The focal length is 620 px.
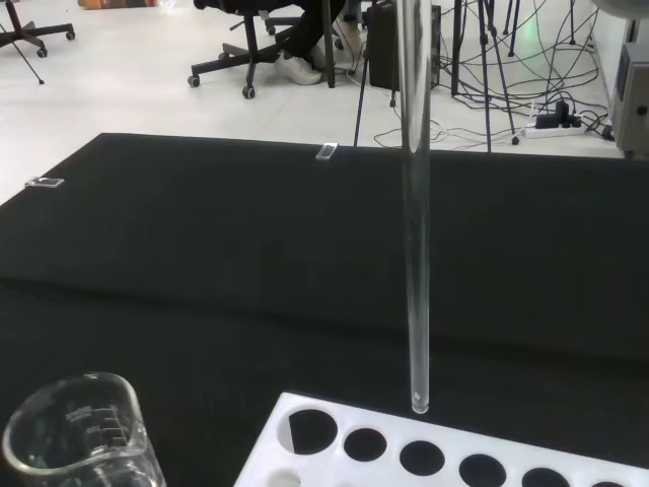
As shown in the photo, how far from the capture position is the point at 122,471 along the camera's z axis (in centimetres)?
33.7

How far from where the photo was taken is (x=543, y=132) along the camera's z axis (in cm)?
248.3

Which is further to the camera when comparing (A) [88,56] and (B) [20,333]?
(A) [88,56]

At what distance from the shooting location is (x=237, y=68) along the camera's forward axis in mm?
3501

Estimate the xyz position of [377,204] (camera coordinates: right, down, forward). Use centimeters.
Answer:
(5.5, -4.4, 67.4)

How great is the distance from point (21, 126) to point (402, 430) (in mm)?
3147

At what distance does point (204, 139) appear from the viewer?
2.805 feet

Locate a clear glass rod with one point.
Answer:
[415,203]

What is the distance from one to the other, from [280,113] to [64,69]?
160.7 cm

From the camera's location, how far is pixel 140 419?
12.62 inches

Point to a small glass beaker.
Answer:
[76,436]

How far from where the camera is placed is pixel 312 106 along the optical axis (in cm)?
297.8

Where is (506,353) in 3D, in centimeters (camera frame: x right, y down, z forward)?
(13.6, 8.3, 47.4)

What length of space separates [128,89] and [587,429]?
3.318m

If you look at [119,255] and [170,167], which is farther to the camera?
[170,167]

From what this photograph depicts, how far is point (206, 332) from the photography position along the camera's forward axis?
1.715 feet

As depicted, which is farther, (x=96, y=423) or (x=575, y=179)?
(x=575, y=179)

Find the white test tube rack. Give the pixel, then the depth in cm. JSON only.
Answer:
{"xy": [425, 450], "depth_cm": 30.5}

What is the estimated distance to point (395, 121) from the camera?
2.755 m

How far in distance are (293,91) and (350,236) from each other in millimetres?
2652
